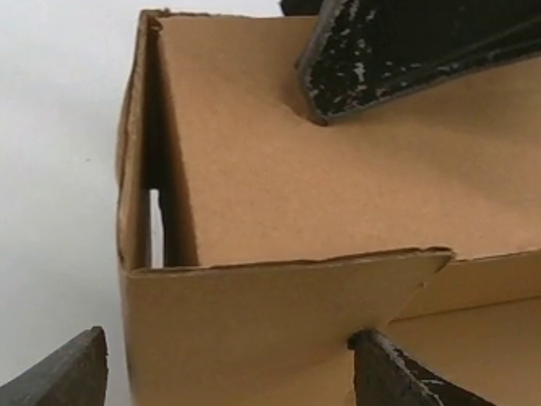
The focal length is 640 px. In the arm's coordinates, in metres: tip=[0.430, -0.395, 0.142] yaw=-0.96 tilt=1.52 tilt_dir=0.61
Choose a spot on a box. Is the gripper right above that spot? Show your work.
Box: at (538, 220)
Where the gripper would land: (226, 345)
Gap right in the picture: about 0.058 m
Gap up in the picture: about 0.006 m
Picture right, in the arm's axes = (cos(yaw), sin(yaw)) = (cos(-0.96), sin(-0.96)) = (0.574, -0.819)
Picture up, in the arm's axes = (-sin(yaw), cos(yaw)) = (0.819, 0.574)
Move = gap right * picture right + gap up * picture up = 0.058 * (0.574, -0.819) + 0.006 * (0.819, 0.574) = (0.038, -0.044) m
Goal = tip + move = (0.430, -0.395) + (0.038, -0.044) = (0.468, -0.439) m
Distance to move = sqrt(0.038^2 + (-0.044)^2) = 0.058 m
Lined up (within 0.02 m)? 0.058 >= 0.02, so no
